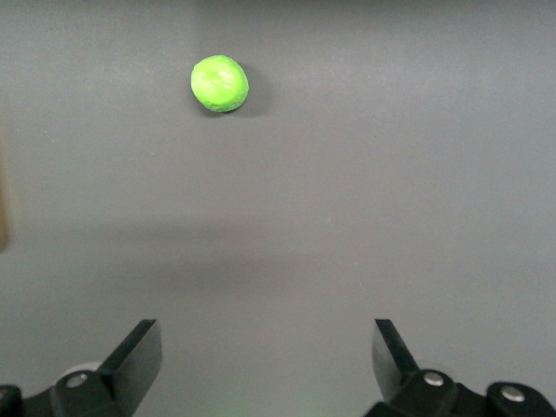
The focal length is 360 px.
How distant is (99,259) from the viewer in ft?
1.938

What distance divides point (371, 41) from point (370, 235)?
287 millimetres

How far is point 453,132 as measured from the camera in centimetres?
53.0

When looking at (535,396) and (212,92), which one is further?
(212,92)

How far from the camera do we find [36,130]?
543 mm

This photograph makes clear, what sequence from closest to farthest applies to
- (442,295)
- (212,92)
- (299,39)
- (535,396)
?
(535,396)
(212,92)
(299,39)
(442,295)

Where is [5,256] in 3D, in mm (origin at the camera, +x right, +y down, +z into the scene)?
(-446, 78, 592)

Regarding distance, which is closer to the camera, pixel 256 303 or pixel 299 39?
pixel 299 39

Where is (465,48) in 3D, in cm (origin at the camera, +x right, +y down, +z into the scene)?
(26.7, -22.8, 50.2)

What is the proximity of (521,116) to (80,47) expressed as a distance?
649 mm

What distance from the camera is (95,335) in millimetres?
624

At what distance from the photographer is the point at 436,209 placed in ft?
1.832

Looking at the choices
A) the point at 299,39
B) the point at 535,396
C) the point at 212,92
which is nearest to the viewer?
the point at 535,396

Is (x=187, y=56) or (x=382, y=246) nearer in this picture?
(x=187, y=56)

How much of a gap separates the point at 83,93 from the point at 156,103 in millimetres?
108

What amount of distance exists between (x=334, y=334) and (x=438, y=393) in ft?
1.785

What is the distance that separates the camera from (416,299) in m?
0.596

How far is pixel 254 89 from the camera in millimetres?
523

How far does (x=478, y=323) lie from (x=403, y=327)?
4.99 inches

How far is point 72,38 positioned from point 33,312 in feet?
1.476

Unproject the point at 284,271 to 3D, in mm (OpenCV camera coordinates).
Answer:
(10, 103, 588)

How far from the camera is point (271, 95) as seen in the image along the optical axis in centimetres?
52.4

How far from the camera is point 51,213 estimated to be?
573mm
